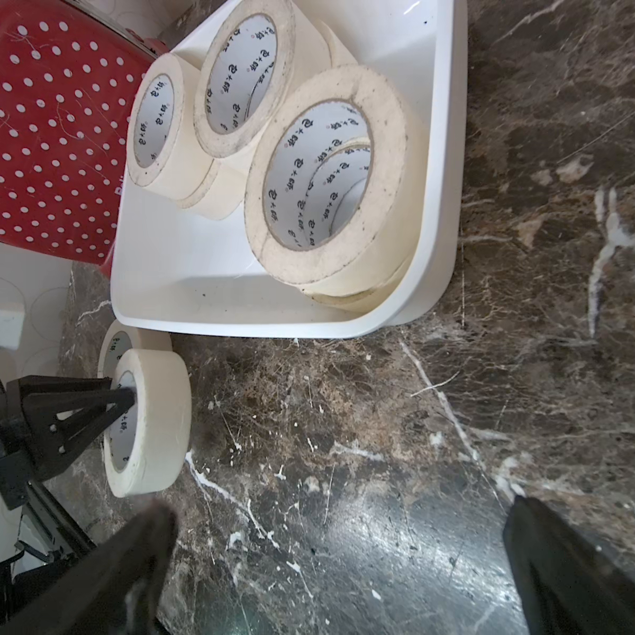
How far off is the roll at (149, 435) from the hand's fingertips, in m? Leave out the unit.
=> 0.246
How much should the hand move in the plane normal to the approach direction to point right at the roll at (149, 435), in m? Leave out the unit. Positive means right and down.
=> -0.156, 0.117
